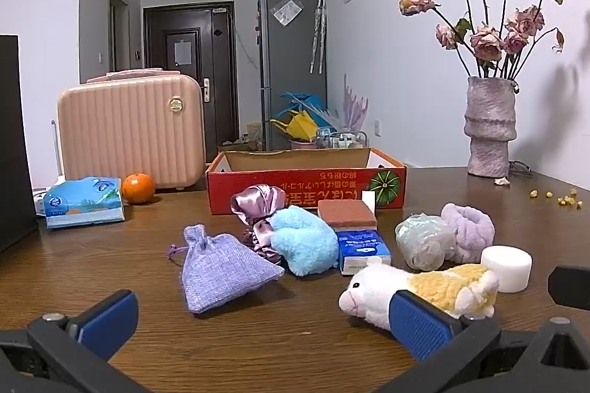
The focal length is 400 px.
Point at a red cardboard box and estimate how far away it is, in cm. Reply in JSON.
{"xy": [329, 173], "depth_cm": 61.7}
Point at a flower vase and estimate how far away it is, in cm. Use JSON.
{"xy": [491, 97], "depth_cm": 78.0}
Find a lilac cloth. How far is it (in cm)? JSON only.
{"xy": [473, 225], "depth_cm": 39.6}
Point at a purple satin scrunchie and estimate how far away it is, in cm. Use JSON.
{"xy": [259, 202], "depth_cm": 46.7}
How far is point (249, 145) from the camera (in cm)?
459.4
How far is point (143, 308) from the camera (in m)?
0.358
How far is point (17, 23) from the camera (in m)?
2.450
